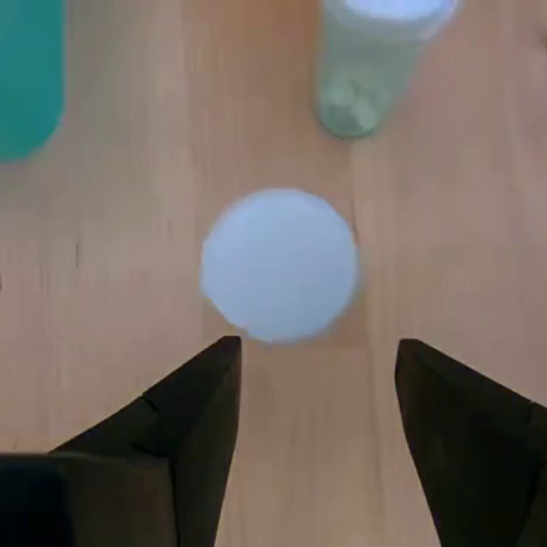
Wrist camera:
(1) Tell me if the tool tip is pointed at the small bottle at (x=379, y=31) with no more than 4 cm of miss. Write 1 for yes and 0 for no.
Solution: 0
